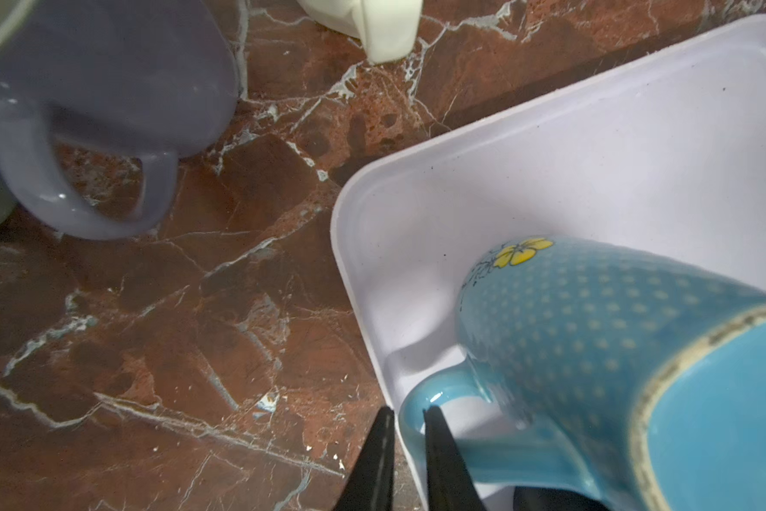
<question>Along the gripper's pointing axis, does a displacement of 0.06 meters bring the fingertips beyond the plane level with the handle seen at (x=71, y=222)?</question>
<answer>yes</answer>
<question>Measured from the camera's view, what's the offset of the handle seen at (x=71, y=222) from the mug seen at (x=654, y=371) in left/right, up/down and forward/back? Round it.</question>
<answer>left by 0.16 meters, up by 0.03 meters and forward by 0.03 meters</answer>
